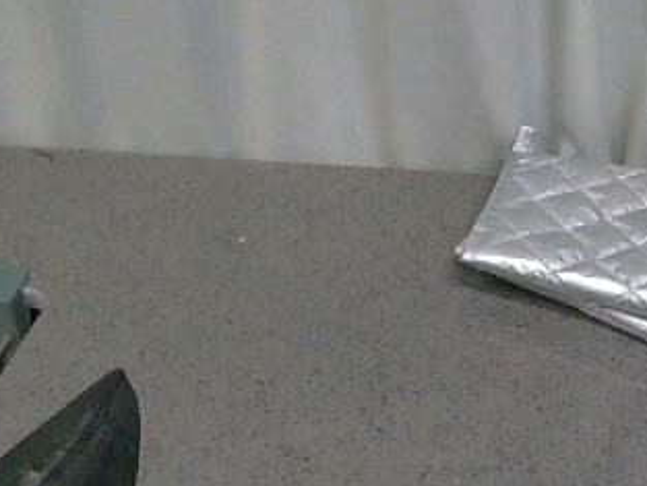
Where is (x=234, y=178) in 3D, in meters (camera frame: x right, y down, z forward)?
(-0.067, -0.049, 0.640)

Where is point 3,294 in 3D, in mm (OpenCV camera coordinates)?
(-187, 30, 500)

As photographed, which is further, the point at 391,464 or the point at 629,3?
the point at 629,3

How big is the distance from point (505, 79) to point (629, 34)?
0.093 meters

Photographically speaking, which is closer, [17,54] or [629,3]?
[629,3]

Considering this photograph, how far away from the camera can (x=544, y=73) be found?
600 millimetres

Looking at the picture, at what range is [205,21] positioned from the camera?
2.011ft

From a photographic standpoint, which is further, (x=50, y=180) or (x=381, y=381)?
(x=50, y=180)

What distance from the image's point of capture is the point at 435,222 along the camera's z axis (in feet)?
1.936

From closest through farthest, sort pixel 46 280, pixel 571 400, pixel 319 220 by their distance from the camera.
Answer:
pixel 571 400 < pixel 46 280 < pixel 319 220

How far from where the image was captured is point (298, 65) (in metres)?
0.620

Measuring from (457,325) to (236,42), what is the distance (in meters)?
0.274

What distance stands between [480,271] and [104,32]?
332 millimetres

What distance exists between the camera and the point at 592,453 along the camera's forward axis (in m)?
0.415

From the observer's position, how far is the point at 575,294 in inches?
19.13

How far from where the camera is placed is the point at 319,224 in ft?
1.933

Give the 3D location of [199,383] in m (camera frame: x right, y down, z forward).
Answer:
(-0.068, 0.077, 0.463)

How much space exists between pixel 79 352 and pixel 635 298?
32.4 centimetres

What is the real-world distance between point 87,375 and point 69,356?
0.022 metres

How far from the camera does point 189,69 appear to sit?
0.636 m

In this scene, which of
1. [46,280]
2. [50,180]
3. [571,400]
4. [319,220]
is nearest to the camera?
[571,400]

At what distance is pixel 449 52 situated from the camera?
1.951 ft

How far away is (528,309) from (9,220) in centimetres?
36.6
